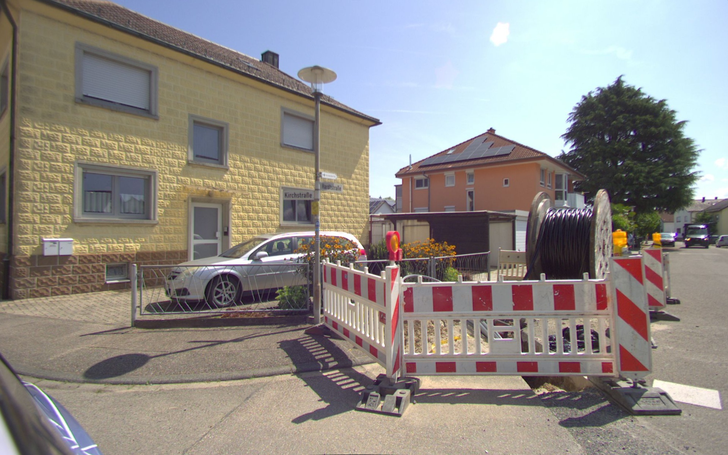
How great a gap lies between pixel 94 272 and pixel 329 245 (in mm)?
6789

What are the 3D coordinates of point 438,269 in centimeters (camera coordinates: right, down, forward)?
(176, 94, 838)

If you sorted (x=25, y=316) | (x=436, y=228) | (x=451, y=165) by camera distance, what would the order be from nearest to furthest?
(x=25, y=316), (x=436, y=228), (x=451, y=165)

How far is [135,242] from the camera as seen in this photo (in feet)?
33.5

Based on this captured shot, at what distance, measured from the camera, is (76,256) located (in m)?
9.19

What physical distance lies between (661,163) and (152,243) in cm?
4819

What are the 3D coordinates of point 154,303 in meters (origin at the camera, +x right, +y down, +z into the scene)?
(-5.66, 2.08, 10.51)

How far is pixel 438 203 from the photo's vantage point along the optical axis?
32.8 meters

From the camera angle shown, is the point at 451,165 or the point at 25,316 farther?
the point at 451,165

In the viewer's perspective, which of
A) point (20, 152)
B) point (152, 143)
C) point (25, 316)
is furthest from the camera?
point (152, 143)

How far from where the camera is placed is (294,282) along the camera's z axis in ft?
27.7

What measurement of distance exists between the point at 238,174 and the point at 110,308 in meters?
6.02

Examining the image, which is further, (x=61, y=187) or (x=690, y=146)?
(x=690, y=146)

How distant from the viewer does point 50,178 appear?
29.1 feet

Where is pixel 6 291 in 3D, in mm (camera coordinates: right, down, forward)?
(-7973, 1429, 8565)

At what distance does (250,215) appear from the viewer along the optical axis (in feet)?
42.3

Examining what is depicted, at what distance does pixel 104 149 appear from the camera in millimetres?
9687

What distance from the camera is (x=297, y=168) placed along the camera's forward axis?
14.4 metres

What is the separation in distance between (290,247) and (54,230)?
18.5 feet

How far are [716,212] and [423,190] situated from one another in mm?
81292

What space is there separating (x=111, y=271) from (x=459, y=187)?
87.0 ft

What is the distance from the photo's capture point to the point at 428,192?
3344 centimetres

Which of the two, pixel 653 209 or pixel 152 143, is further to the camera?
pixel 653 209
